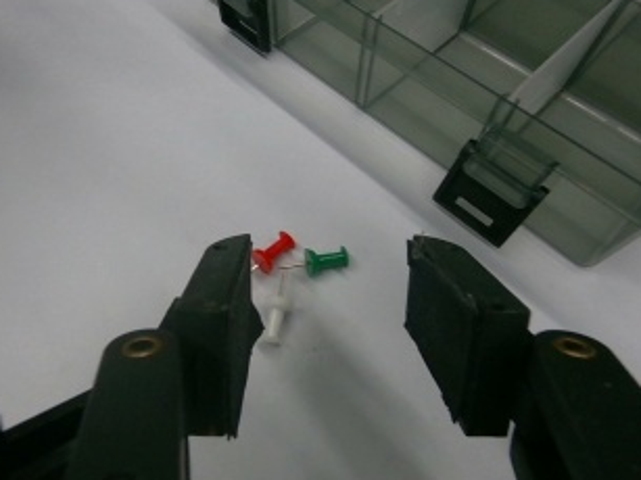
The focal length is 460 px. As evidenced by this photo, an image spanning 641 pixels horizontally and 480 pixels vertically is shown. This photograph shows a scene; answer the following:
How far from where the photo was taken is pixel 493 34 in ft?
0.62

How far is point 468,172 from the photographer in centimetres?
13.9

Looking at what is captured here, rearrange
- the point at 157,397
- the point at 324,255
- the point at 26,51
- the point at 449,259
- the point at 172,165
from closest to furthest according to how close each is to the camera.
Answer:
the point at 157,397 → the point at 449,259 → the point at 324,255 → the point at 172,165 → the point at 26,51

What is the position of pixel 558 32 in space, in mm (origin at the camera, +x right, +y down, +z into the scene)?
(86, -75, 169)

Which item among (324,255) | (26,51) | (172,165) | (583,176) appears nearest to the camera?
(583,176)

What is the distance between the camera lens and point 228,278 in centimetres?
7.7

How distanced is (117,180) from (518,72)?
0.530 feet

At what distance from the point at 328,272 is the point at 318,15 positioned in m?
0.09

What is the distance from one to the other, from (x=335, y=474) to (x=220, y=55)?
16.2 centimetres

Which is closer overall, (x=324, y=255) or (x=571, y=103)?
(x=324, y=255)

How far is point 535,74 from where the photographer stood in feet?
0.42

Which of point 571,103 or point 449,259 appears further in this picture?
point 571,103

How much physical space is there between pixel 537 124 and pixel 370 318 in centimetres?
7.0

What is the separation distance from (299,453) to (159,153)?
0.369 feet

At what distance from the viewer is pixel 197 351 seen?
70mm

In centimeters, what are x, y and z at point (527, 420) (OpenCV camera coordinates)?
(2.9, 2.6, 6.6)

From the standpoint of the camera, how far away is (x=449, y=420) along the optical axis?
12.7 centimetres

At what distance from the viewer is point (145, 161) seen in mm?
162

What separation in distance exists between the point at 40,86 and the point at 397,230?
0.501ft

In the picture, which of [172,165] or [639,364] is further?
[172,165]

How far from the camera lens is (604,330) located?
141 millimetres

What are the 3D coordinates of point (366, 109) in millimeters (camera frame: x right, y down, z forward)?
(17, -49, 173)

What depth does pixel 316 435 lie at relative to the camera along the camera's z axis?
0.12 m
